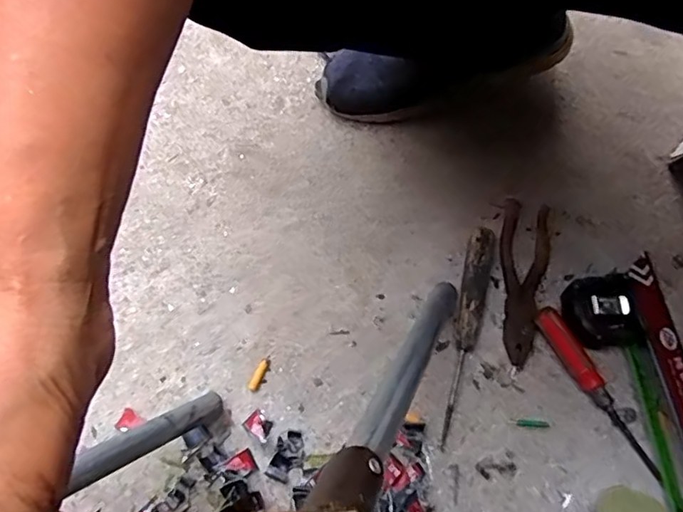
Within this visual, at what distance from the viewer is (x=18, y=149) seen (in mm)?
178

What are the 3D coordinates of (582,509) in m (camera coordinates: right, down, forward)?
(0.227, 0.240, 0.558)

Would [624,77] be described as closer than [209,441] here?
No

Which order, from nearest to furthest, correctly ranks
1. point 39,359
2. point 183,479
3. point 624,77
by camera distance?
1. point 39,359
2. point 183,479
3. point 624,77

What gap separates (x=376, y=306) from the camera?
602 mm

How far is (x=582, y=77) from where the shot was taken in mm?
694

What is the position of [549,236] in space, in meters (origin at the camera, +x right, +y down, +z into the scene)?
(0.227, -0.022, 0.633)

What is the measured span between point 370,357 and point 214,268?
192mm

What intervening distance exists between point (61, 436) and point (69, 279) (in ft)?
0.16

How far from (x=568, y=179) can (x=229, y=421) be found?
0.46m

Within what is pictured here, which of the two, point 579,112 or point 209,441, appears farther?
point 579,112

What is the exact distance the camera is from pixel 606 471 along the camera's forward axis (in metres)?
0.57

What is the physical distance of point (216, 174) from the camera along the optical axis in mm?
633

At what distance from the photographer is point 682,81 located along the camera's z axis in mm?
705

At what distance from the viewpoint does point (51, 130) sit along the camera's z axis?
185mm

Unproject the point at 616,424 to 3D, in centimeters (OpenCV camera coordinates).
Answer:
(27.2, 16.7, 58.4)

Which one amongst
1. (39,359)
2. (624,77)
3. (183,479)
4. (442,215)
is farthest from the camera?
(624,77)

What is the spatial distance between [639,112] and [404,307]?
37.9cm

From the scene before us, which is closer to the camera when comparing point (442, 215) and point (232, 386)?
point (232, 386)

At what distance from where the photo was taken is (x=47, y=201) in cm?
18.1

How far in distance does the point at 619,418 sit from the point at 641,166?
0.28 m

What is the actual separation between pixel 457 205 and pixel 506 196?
0.180ft

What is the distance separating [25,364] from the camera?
0.545 feet
